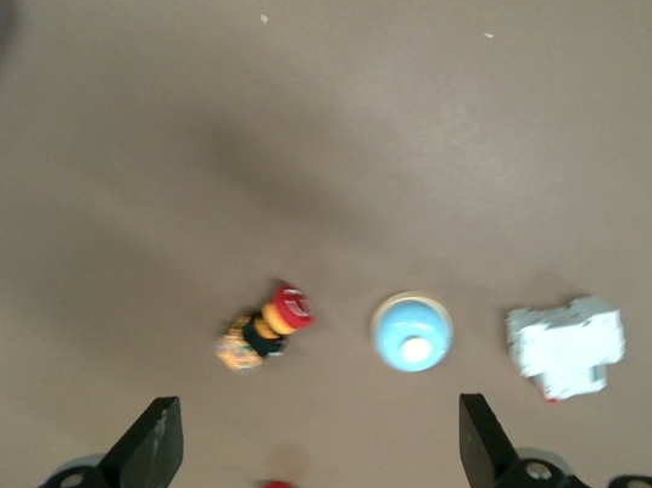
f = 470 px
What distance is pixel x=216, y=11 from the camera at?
Looks like 0.346 meters.
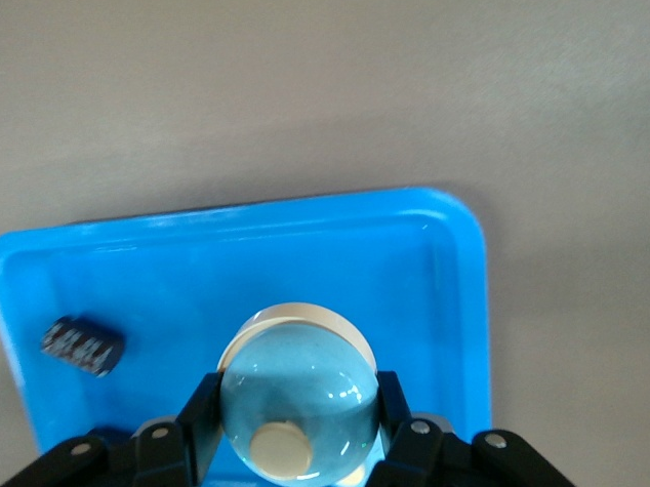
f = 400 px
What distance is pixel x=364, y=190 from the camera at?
Looks like 0.245 meters.
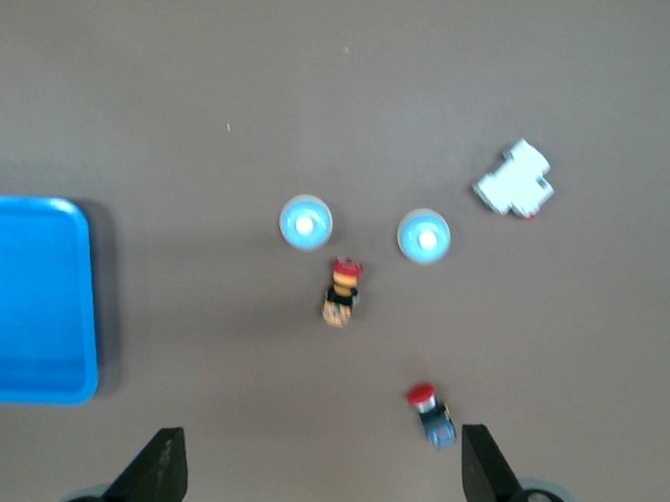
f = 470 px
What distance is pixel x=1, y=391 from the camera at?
Looks like 0.621 meters.
